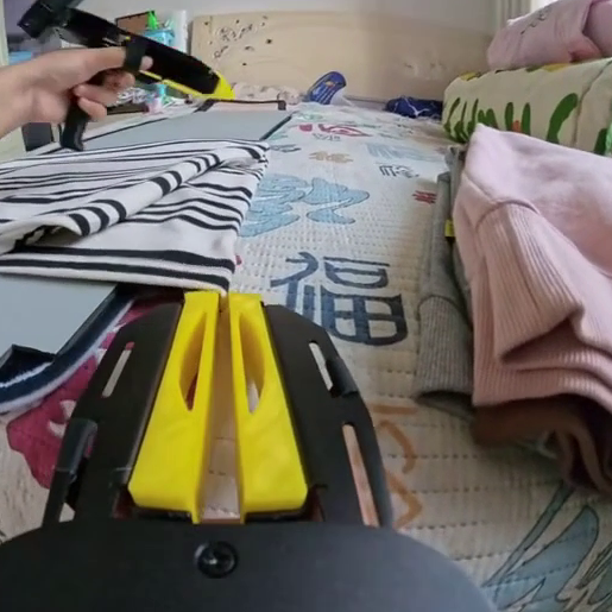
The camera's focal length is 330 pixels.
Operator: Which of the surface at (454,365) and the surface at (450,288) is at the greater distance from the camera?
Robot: The surface at (450,288)
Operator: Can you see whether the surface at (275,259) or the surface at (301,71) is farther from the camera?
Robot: The surface at (301,71)
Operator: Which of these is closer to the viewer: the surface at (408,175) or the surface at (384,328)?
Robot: The surface at (384,328)
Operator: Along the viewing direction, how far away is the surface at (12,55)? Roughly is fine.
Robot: Around 212cm
